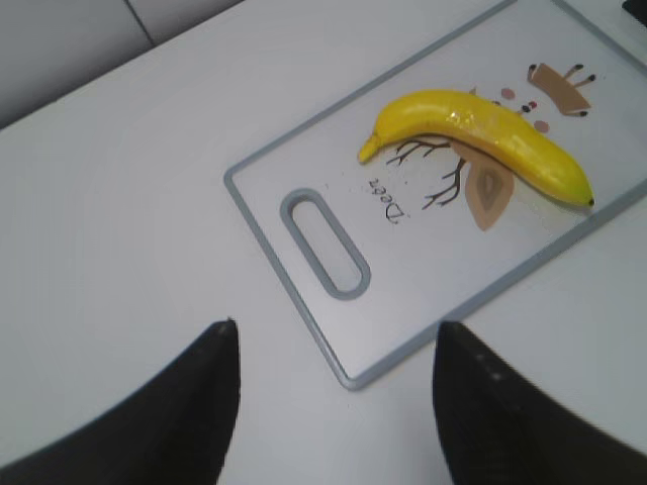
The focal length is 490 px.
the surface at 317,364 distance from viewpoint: 390 millimeters
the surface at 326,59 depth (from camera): 510 millimeters
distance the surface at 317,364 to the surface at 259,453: 77 millimeters
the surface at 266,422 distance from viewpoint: 380 millimeters
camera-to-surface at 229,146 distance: 487 millimeters
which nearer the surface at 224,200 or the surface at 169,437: The surface at 169,437
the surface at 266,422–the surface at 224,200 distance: 199 millimeters
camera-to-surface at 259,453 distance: 372 millimeters
